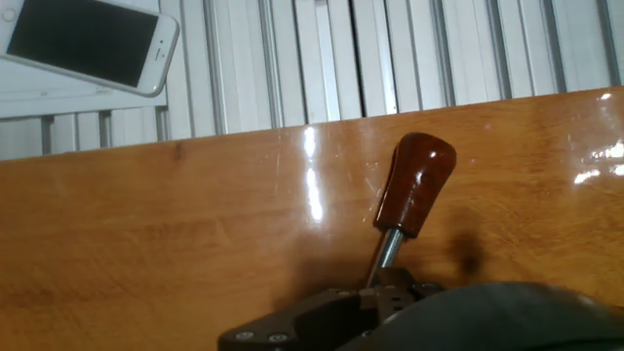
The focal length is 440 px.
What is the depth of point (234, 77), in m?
0.354
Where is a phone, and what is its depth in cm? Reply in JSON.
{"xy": [88, 41], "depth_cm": 34.9}
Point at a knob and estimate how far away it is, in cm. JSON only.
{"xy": [416, 183], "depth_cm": 30.3}
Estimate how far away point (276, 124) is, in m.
0.351
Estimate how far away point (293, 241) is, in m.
0.339
